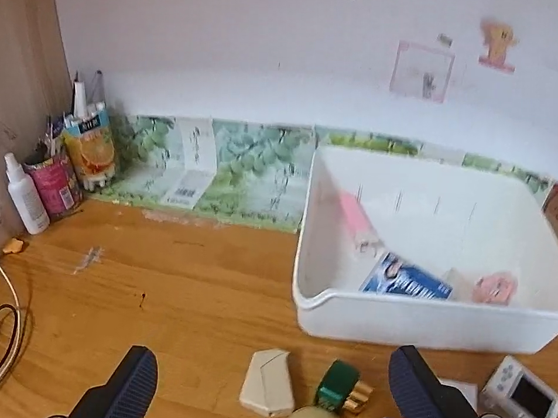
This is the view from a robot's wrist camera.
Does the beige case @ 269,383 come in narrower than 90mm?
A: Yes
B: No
A
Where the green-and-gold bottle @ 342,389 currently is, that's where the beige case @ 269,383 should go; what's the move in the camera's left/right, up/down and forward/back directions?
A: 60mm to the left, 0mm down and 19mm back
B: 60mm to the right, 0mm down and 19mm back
B
